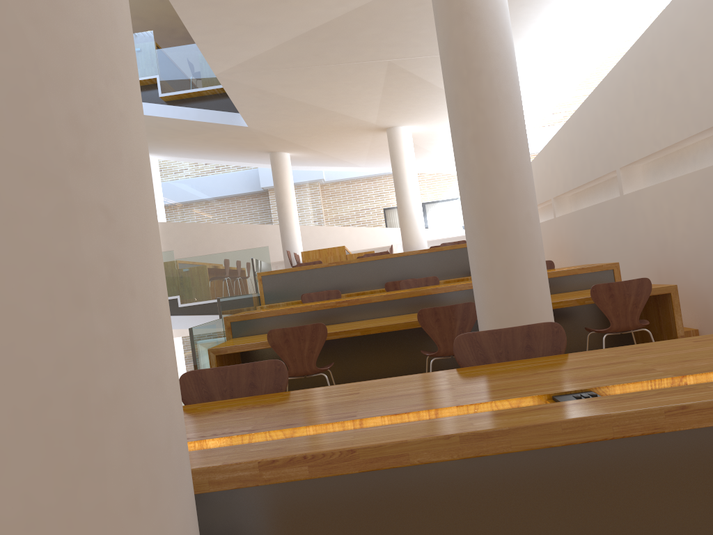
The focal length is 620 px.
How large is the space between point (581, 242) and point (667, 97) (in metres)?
2.66

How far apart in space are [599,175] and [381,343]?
320 cm

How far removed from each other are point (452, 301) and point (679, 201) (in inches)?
76.7

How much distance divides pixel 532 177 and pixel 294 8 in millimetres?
3096

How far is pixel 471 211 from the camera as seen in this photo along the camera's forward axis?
3.51 m

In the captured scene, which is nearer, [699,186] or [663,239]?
[699,186]

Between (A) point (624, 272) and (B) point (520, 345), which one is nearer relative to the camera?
(B) point (520, 345)

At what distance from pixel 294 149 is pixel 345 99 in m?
4.04

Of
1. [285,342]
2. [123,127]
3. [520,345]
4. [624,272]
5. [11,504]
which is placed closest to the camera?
[11,504]

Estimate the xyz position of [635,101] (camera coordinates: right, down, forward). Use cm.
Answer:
(243, -145, 539)

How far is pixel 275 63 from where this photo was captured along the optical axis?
275 inches

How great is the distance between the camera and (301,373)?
3985mm

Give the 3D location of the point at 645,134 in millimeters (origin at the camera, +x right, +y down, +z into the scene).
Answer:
(2472, -1142, 5289)

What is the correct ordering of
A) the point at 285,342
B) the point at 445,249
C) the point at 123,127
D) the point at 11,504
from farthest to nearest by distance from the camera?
1. the point at 445,249
2. the point at 285,342
3. the point at 123,127
4. the point at 11,504

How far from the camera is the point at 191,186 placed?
15.2 meters

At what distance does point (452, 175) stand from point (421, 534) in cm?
1427

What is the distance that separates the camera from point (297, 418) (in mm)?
1522

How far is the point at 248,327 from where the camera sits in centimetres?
498

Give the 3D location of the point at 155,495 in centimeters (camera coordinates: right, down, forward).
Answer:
(-28, 32, 87)

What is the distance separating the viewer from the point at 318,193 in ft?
49.6

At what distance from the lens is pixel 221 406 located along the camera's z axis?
6.04 feet

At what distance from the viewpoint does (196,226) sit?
14930mm

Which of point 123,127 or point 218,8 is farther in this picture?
point 218,8
